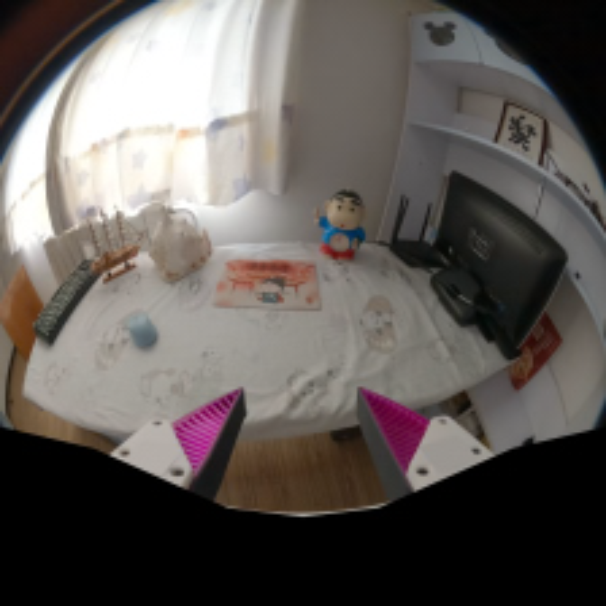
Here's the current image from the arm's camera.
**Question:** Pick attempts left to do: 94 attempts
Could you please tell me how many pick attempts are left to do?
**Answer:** 94 attempts

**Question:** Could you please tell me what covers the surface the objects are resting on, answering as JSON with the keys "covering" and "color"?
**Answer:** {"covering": "patterned tablecloth", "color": "white"}

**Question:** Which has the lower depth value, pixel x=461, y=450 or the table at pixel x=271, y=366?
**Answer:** pixel x=461, y=450

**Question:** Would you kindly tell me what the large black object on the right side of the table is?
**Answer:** A computer monitor, seen from behind

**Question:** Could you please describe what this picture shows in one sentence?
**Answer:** A wide-angle view from a gripper with two magenta-lined fingers faces a cloth-covered table holding a cartoon figurine, a model ship, a keyboard, a monitor and a few other items, near a curtained window and white shelves.

